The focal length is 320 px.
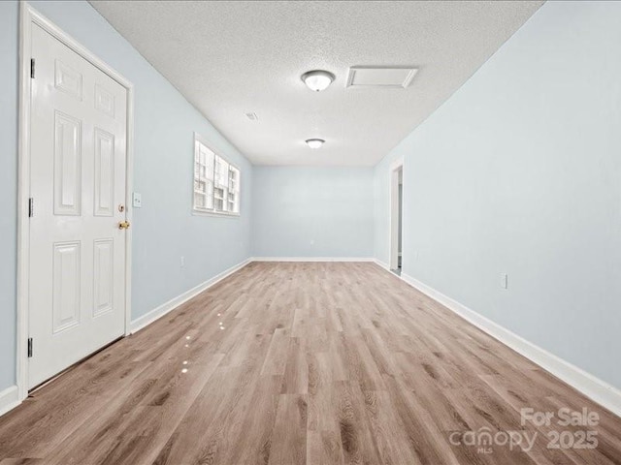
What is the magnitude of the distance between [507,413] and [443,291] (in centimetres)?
242

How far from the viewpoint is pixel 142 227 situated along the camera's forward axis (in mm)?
3002

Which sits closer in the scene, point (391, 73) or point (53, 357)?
point (53, 357)

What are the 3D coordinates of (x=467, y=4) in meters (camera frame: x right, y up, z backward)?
(1.11, 1.62, -2.28)

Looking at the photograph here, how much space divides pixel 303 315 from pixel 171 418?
6.39ft

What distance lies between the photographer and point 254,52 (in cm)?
295

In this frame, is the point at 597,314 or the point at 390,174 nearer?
the point at 597,314

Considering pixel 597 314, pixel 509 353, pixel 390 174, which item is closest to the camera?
pixel 597 314

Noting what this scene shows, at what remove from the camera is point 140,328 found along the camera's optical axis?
289 cm

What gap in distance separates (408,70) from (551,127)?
1.52 meters

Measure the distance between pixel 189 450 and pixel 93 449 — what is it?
0.39 metres

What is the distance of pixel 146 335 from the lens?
8.97ft

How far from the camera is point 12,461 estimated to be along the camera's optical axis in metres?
1.25

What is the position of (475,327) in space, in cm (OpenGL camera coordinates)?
(154, -89, -301)

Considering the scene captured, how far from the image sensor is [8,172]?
1.64 m

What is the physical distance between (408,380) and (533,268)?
1.26m

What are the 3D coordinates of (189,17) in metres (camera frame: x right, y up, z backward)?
(-0.92, 1.64, -2.46)

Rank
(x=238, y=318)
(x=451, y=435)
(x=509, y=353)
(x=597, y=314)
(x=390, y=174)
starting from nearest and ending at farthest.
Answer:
(x=451, y=435) < (x=597, y=314) < (x=509, y=353) < (x=238, y=318) < (x=390, y=174)

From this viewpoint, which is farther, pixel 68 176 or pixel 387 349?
pixel 387 349

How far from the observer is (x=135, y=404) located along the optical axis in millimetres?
1654

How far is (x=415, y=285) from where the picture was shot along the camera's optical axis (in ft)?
16.4

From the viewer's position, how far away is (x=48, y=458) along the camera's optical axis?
127cm

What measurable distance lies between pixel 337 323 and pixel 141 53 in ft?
10.2
